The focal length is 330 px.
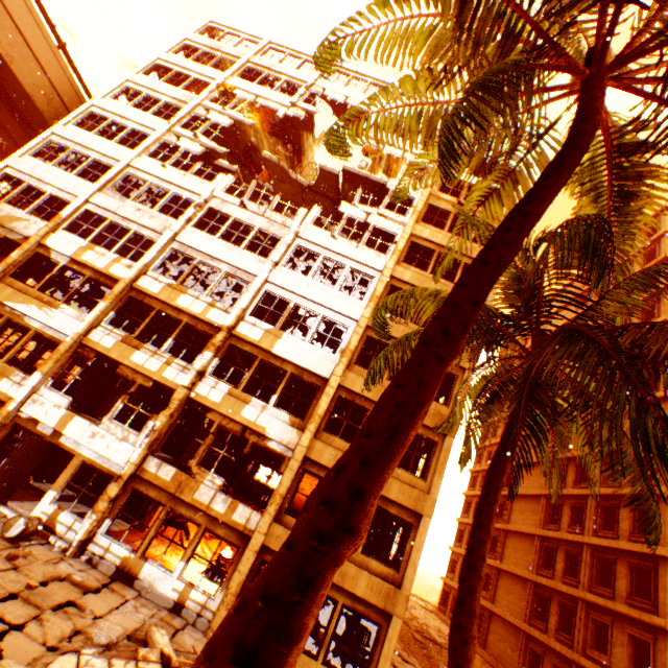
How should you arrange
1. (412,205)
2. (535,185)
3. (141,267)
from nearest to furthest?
(535,185)
(141,267)
(412,205)

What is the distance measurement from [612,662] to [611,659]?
5.0 inches

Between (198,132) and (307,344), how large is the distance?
14.7 meters

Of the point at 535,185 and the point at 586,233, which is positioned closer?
the point at 586,233

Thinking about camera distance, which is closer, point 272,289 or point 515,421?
point 515,421

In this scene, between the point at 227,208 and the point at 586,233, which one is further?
the point at 227,208

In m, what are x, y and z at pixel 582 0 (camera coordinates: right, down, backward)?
(2.53, -3.39, -3.39)

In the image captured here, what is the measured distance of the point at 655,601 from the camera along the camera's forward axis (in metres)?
16.4

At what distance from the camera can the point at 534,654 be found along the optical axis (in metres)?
22.6

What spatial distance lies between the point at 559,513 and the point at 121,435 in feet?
95.8

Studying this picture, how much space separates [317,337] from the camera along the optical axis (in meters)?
18.9

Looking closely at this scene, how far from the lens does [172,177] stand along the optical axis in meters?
17.5

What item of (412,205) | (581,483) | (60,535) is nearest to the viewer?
(60,535)

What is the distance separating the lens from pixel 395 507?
463 inches

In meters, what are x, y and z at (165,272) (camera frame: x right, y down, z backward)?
(-10.46, -3.79, -20.72)

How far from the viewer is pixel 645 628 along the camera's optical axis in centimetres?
1636

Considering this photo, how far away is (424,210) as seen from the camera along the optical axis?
59.6ft

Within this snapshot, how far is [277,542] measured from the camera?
1093cm

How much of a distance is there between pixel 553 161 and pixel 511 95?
1041 mm

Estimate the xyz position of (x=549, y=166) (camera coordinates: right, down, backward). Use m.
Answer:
(2.32, -1.80, -3.59)

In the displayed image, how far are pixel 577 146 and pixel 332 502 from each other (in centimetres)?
430

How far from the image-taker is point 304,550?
5.62ft

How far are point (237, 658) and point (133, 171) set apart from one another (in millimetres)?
21603
